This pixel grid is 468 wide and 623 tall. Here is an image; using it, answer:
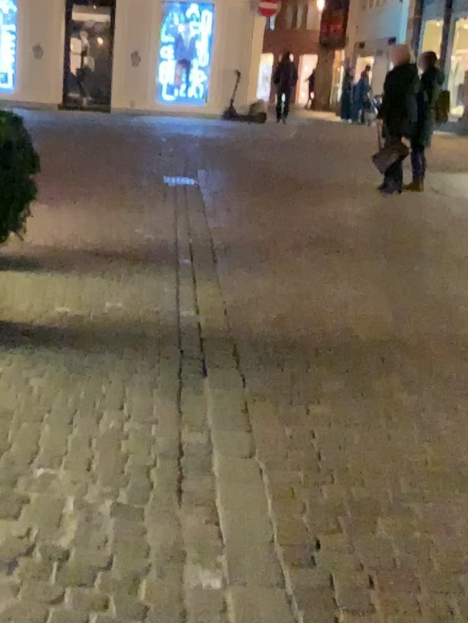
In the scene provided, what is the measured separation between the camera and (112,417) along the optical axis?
3949 mm

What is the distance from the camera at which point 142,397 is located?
421 cm

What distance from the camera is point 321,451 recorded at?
3786 mm

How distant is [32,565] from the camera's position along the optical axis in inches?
107

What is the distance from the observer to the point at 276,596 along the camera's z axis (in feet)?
9.00

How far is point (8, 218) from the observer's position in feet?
15.3
